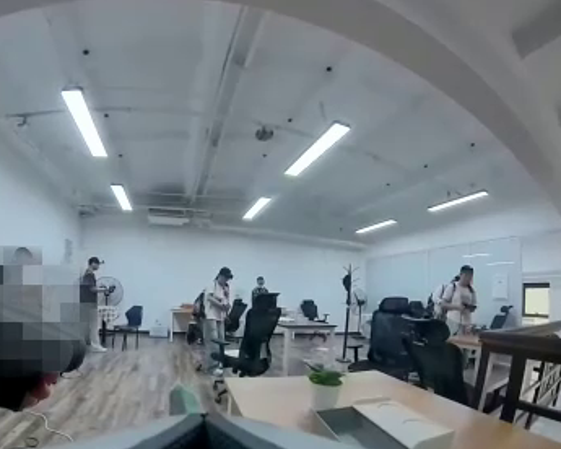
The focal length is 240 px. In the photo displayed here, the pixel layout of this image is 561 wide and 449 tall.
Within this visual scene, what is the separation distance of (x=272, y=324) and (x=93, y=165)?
411.9 centimetres

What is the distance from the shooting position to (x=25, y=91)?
1.877m

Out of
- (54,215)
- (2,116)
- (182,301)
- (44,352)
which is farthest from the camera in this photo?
(182,301)

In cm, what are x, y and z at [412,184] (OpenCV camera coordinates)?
(294.0, -96.4, 568.3)

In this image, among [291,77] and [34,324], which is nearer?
[34,324]

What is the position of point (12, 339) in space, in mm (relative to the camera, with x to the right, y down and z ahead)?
(-153, 58, 75)

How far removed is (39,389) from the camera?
95 millimetres

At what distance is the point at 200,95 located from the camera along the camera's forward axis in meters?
2.941

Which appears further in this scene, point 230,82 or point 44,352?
point 230,82

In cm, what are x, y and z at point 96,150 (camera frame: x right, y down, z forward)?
(-215.0, -105.9, 252.7)

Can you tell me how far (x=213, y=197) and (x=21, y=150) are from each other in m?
4.065

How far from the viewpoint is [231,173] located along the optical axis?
16.624 feet

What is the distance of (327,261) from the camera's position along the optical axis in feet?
21.716

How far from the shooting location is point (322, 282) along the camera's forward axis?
6.382m

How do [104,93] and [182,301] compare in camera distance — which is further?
[182,301]

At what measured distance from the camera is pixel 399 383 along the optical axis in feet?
3.220

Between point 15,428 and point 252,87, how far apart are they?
4.342 metres

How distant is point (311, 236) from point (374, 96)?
3.818 meters

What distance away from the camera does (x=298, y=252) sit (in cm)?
640.1

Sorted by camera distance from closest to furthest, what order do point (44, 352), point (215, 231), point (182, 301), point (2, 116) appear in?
point (44, 352), point (2, 116), point (182, 301), point (215, 231)

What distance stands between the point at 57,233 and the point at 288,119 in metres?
4.725

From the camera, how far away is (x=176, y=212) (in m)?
5.431

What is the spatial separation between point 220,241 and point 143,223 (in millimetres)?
1923
